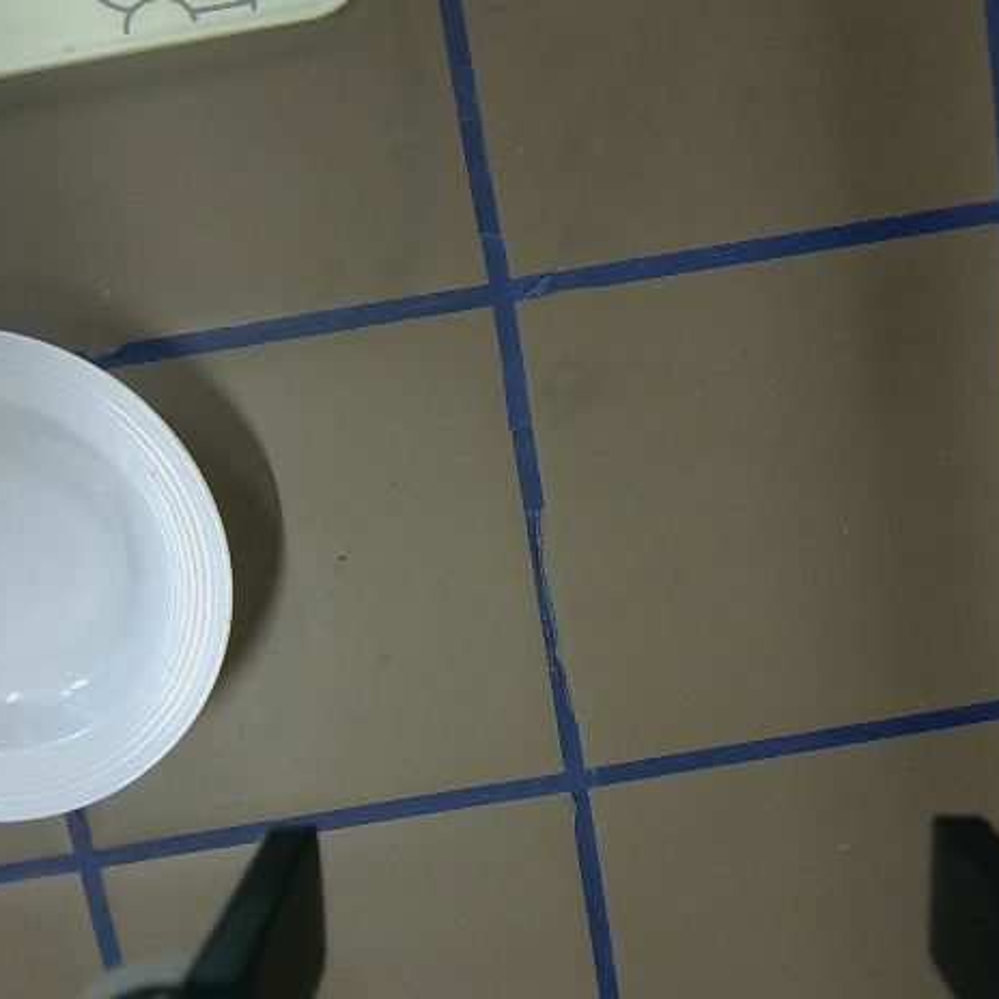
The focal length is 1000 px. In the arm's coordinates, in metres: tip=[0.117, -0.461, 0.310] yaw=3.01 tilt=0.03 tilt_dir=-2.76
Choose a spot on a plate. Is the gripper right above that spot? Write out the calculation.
Plate: pixel (39, 556)
Going straight down, the gripper lands at: (553, 539)
Offset right in the picture ≈ -0.240 m
Offset up in the picture ≈ 0.000 m
Picture right, in the arm's axes = (cos(yaw), sin(yaw)) = (cos(3.01), sin(3.01)) = (-0.991, 0.131)
Picture up, in the arm's axes = (-sin(yaw), cos(yaw)) = (-0.131, -0.991)
Move = offset right * picture right + offset up * picture up = -0.240 * (-0.991, 0.131) + 0.000 * (-0.131, -0.991) = (0.238, -0.031) m
New position = tip + move = (0.117, -0.461) + (0.238, -0.031) = (0.355, -0.492) m
Distance to move = sqrt(0.238^2 + (-0.031)^2) = 0.240 m
Lined up (within 0.02 m)? 0.240 >= 0.02, so no
